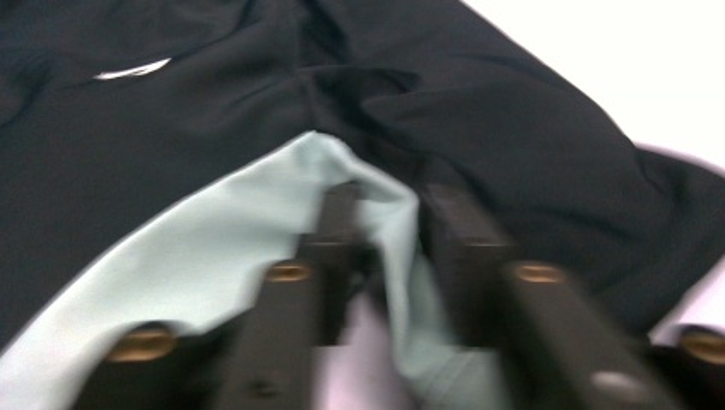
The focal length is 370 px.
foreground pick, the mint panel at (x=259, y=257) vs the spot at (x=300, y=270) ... The spot at (x=300, y=270).
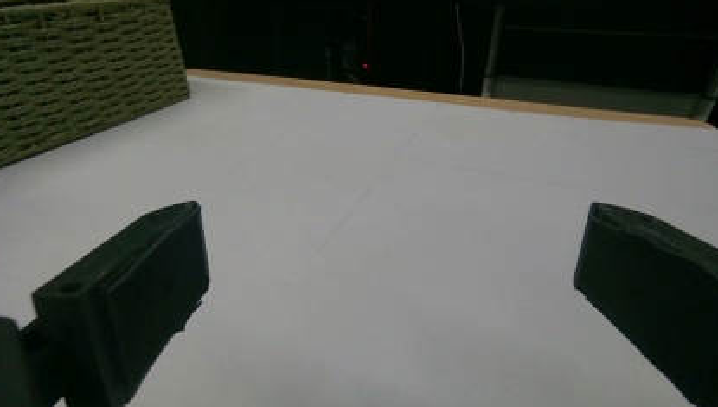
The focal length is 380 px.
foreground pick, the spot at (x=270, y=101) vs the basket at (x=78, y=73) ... The basket at (x=78, y=73).
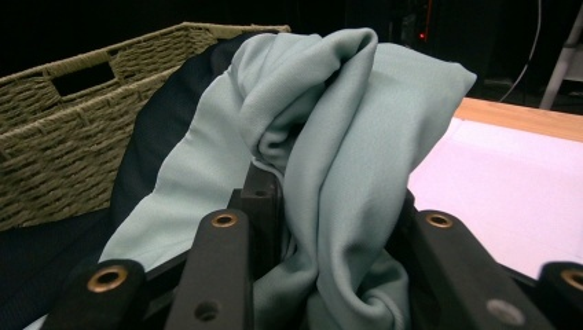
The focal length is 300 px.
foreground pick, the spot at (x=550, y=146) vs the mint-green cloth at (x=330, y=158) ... The mint-green cloth at (x=330, y=158).
